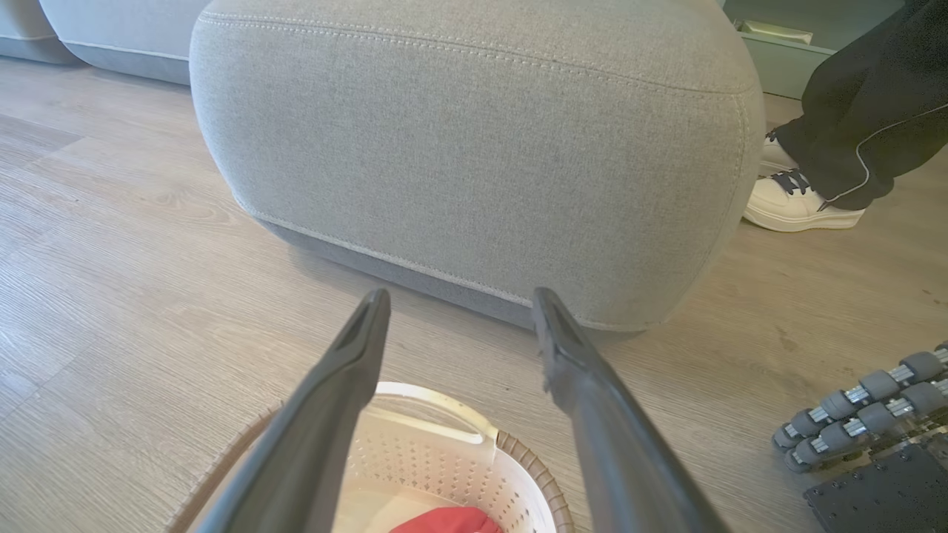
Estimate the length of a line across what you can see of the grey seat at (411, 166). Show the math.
Real span ~ 53.6 cm
Edge pixels: (218, 166), (758, 166)
Apparent span = 758 - 218 = 540 px
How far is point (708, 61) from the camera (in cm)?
25.0
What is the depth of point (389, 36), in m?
0.281
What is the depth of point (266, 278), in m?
0.529
